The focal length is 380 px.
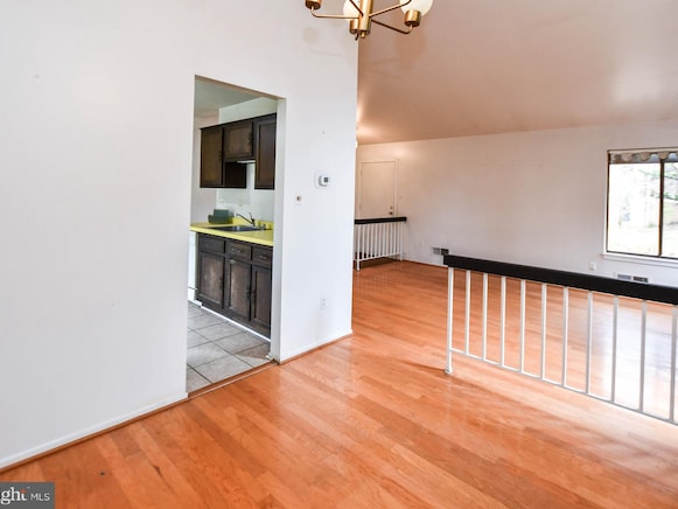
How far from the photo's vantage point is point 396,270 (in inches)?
278

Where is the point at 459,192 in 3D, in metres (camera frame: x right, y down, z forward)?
(2.27, -1.18, 7.17)

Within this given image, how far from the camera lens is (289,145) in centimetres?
292

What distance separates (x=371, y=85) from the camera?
580 centimetres

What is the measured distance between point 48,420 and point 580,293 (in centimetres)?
599

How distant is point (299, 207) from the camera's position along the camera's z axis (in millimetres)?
3041

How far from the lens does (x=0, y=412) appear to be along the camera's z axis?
5.95 feet

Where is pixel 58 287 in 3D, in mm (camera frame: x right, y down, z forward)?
(-1411, 167, 1949)

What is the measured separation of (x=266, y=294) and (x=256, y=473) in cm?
171

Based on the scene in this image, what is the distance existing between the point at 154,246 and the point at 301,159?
130 cm

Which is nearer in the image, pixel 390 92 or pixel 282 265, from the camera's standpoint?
pixel 282 265

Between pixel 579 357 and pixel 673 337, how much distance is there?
131cm

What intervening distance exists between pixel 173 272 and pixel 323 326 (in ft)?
4.77

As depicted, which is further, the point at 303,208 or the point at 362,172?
the point at 362,172

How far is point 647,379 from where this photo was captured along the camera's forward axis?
282cm

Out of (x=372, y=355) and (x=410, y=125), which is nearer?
(x=372, y=355)

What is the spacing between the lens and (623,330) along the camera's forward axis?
3936 mm

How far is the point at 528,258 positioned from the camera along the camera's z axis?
6372mm

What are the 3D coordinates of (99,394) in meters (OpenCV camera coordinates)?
(-1.31, 0.76, 2.11)

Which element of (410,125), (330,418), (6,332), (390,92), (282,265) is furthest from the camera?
(410,125)

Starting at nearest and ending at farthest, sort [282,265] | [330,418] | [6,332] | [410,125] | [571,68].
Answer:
[6,332] < [330,418] < [282,265] < [571,68] < [410,125]

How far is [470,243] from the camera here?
7087mm

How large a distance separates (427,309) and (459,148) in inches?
152
